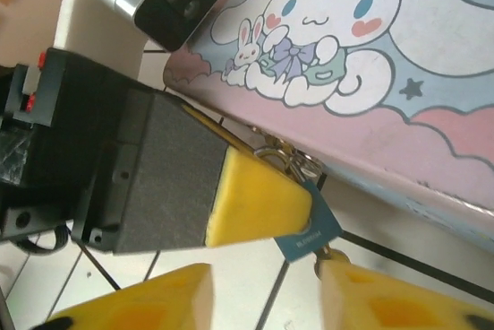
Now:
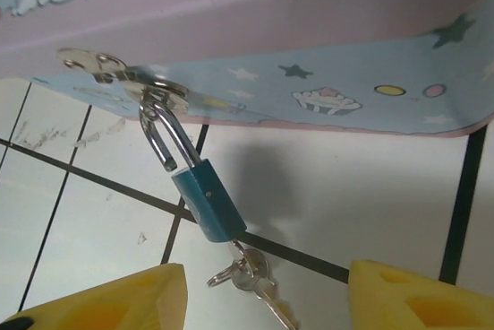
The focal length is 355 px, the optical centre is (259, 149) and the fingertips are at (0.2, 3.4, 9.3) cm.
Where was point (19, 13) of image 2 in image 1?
[227, 81]
